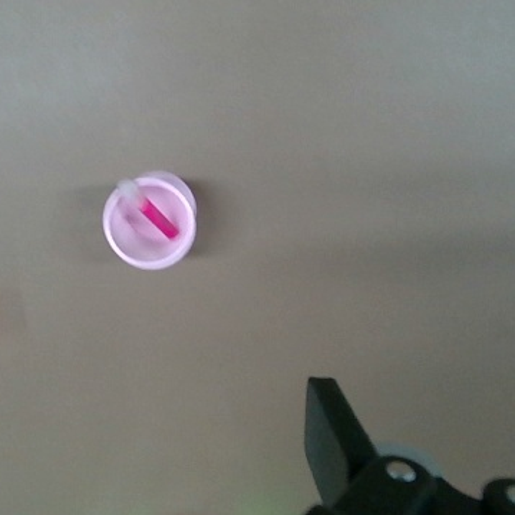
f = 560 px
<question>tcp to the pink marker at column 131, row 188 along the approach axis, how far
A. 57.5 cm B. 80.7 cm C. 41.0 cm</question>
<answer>C</answer>
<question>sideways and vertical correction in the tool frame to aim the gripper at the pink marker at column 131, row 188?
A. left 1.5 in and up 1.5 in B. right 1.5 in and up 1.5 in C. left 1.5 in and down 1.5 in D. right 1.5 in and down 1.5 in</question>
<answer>A</answer>
